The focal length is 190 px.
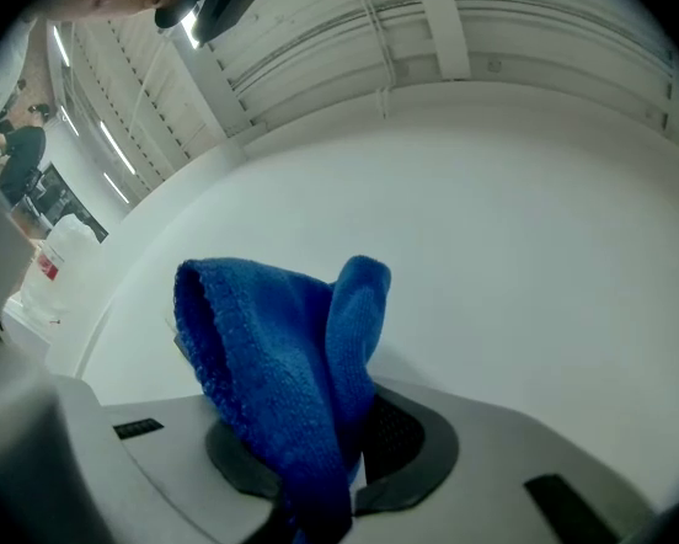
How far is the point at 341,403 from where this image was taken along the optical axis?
7.1 cm

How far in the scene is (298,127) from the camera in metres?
1.017

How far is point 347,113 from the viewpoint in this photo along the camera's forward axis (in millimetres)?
861

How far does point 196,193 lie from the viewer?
1.112m

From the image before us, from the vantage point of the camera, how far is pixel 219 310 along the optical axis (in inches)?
2.23

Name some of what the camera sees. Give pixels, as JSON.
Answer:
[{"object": "blue cloth", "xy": [277, 355]}]

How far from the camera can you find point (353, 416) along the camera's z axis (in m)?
0.071

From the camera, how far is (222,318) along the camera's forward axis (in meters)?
0.056

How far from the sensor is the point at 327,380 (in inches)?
2.93

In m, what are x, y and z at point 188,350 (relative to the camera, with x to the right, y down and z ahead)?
(-0.059, 0.029, 0.058)
